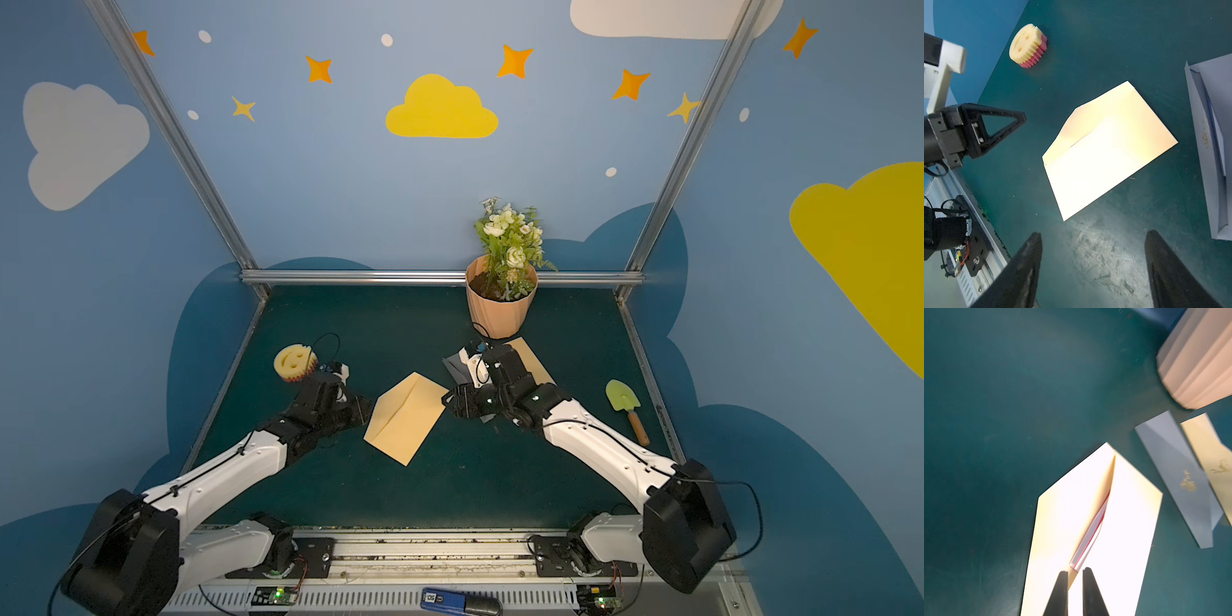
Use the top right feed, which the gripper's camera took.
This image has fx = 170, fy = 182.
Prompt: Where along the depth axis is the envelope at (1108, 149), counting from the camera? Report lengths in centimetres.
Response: 29.4 cm

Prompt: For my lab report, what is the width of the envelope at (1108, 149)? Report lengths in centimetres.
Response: 22.2 cm

